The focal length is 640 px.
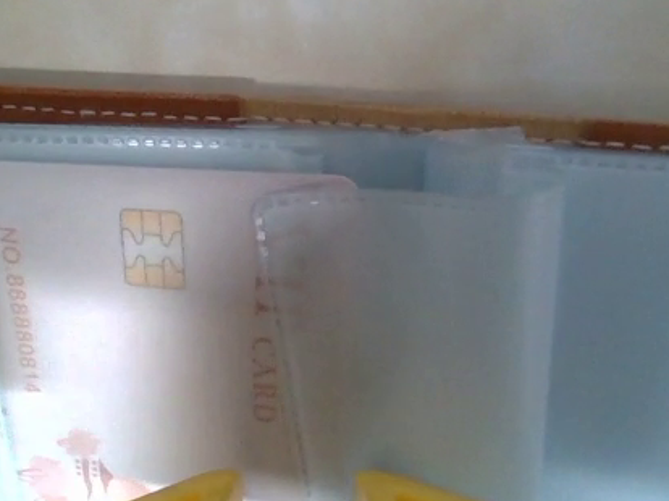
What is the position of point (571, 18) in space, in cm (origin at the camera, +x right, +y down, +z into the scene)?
(2.9, -2.8, 7.9)

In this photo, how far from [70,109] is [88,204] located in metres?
0.015

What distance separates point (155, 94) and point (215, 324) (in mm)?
33

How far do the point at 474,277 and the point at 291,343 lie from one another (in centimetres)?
2.6

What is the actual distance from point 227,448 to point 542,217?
57mm

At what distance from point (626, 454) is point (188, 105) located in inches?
3.14

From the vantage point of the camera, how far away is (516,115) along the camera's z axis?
8.3cm

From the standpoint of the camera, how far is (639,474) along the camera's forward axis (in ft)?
0.309

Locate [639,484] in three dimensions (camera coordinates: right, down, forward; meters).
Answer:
(0.044, 0.034, 0.095)

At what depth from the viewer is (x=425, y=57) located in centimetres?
8.2

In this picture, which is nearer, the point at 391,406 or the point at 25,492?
the point at 391,406

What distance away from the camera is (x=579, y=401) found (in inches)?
3.59

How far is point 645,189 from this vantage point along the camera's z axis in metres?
0.082

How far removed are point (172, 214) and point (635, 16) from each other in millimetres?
63

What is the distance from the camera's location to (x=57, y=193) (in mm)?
87

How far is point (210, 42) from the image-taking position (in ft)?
0.278

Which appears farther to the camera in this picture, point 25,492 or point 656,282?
point 25,492

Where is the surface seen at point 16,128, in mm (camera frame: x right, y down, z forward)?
(-46, -18, 88)

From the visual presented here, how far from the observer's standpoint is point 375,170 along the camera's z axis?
0.265 feet

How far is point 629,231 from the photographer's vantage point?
0.273 ft
